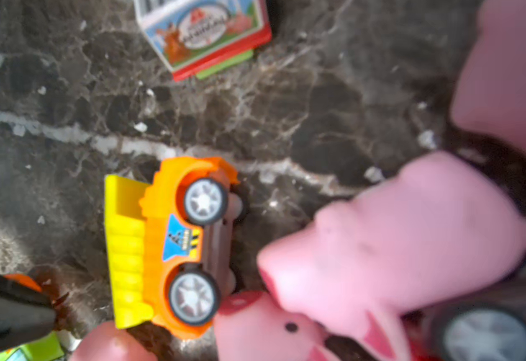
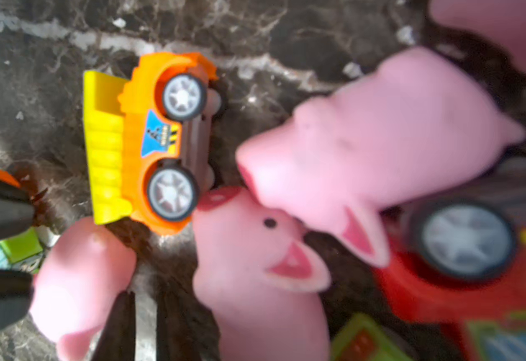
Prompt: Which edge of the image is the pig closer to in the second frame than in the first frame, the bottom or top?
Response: top

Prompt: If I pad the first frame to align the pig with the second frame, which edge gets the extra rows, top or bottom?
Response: bottom

